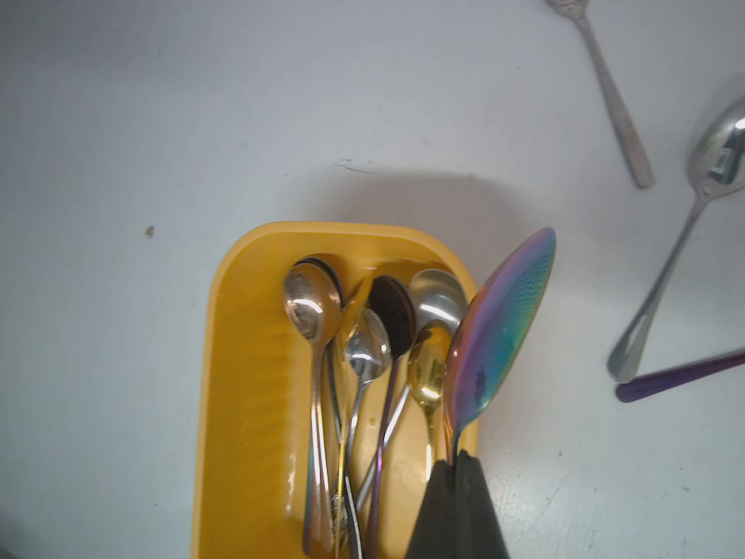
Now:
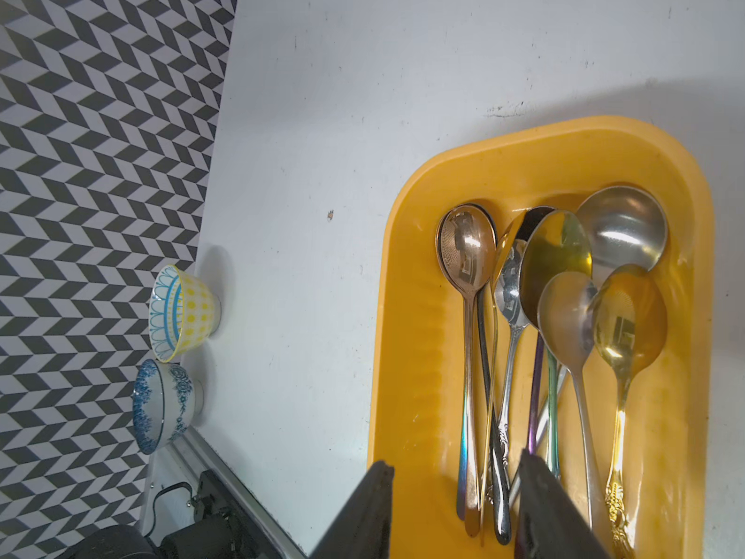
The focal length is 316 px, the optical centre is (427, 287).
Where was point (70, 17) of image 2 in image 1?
out of view
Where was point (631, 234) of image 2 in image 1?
[444, 309]
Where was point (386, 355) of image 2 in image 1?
[213, 428]
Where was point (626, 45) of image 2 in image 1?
[456, 136]
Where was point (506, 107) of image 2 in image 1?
[355, 162]
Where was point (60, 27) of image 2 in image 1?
out of view
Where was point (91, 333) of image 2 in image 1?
out of view
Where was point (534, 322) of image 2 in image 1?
[368, 383]
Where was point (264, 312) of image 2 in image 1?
[48, 342]
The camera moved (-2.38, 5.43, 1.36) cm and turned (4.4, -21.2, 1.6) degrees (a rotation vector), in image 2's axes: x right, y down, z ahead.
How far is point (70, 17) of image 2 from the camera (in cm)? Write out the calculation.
In image 1: out of view, so can't triangulate
Depth by eye ≈ 39.9 cm
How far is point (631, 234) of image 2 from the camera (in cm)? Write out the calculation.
In image 1: (444, 309)
Lens distortion: small
Corrected for the turn = (444, 309) rotated by (-4.4, 21.2, -1.6) degrees = (571, 335)
Shift in y = 335 - 234 = 101 px
Pixels from centre = 335 - 287 = 48 px
Depth = (focal length · move down - pixels from centre · move ahead) / shift = (316 · 5.43 - 48 · 1.36) / 101 = (1715.88 - 65.28) / 101 = 1650.6 / 101 = 16.3 cm
